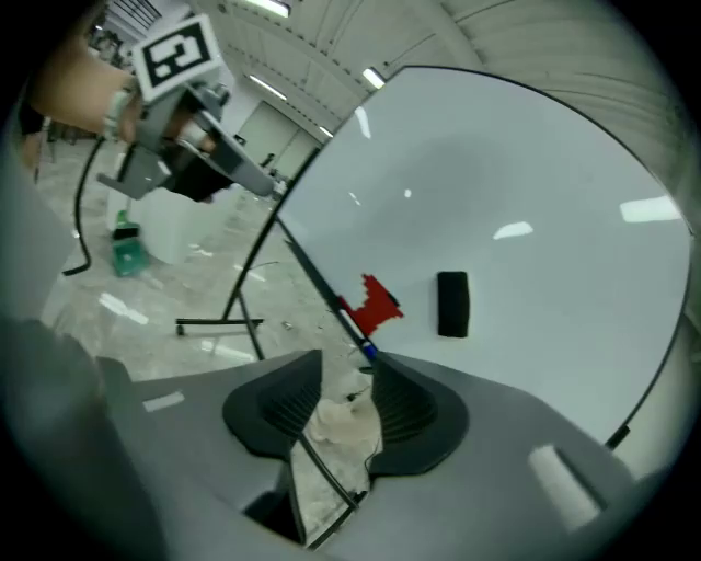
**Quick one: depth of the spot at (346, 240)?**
41.4 centimeters

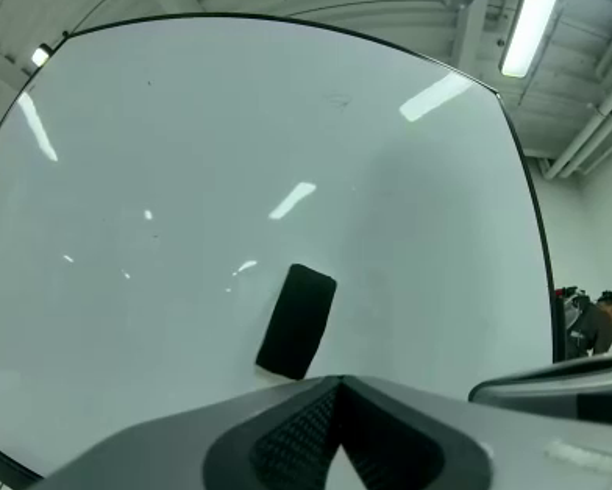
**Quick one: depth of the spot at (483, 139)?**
37.9 centimeters

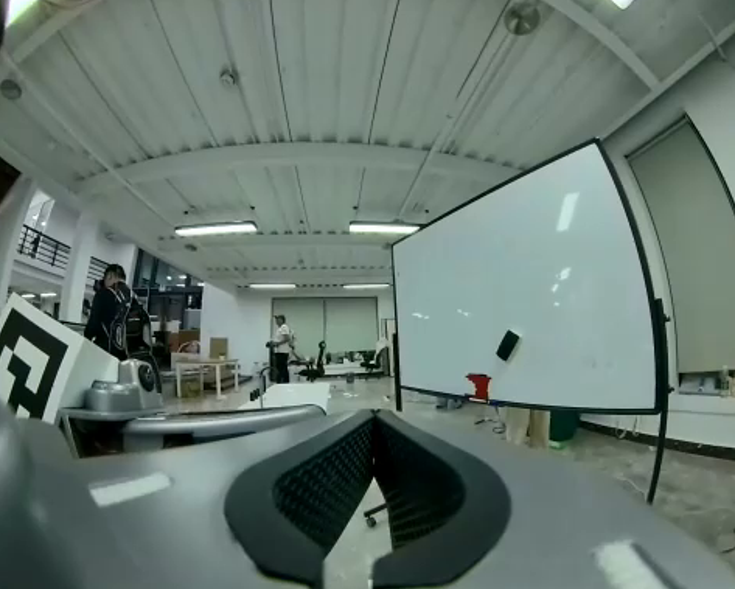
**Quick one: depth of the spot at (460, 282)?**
97.8 centimeters

